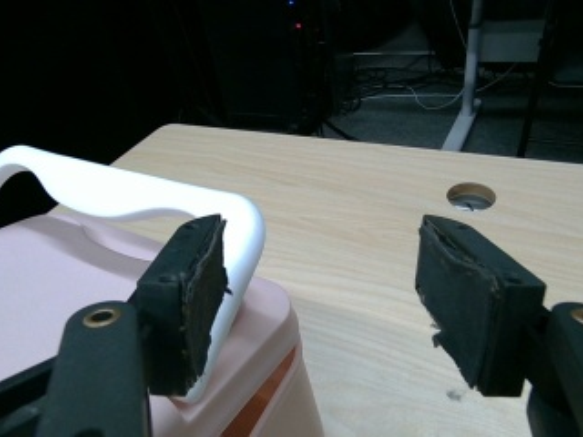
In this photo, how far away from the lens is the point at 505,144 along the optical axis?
4.940ft

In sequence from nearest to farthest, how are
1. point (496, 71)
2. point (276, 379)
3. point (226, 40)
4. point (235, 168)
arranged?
point (276, 379)
point (235, 168)
point (226, 40)
point (496, 71)

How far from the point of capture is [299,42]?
161.1 cm

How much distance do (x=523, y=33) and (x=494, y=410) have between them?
4.819 feet

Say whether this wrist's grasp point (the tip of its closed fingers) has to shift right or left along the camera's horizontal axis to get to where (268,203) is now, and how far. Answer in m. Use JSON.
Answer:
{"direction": "left", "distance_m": 0.036}

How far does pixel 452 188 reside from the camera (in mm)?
453

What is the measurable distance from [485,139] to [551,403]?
1.69 metres

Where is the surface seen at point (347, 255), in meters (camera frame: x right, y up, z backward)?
(0.056, -0.038, -0.405)

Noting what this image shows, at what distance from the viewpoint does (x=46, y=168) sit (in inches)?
8.99

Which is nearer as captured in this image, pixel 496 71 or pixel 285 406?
pixel 285 406

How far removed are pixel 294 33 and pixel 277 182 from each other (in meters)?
1.24

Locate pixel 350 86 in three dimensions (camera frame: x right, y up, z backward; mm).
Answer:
(301, 675, -2023)

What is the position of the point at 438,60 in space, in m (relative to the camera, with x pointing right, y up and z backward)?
(0.747, 0.804, -2.018)

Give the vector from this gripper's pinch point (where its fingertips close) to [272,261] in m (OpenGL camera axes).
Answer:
(-0.028, -0.039, -0.306)

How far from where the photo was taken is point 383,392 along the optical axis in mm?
297

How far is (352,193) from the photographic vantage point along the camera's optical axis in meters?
0.48

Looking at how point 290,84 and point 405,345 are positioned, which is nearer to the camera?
point 405,345

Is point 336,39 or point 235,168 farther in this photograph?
point 336,39

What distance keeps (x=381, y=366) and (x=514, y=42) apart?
4.864 ft

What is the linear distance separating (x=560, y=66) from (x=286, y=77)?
37.97 inches

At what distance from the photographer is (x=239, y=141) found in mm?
630

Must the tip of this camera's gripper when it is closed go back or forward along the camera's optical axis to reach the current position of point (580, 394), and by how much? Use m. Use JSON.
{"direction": "back", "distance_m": 0.059}

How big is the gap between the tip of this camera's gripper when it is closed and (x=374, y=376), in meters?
0.23

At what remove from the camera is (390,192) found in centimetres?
46.7

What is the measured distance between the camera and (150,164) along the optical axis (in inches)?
24.68

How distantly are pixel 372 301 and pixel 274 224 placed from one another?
15.4cm

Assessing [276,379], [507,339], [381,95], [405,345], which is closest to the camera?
[507,339]
